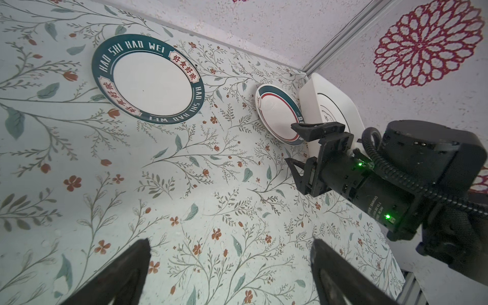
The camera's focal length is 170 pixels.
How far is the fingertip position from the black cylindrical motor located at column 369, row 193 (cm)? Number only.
20
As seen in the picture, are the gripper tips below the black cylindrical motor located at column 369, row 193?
yes
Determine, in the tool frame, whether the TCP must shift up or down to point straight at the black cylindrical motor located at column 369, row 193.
down
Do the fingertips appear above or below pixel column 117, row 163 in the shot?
below
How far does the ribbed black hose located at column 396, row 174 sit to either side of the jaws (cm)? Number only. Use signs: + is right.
17
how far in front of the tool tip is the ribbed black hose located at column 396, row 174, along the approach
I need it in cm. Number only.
8
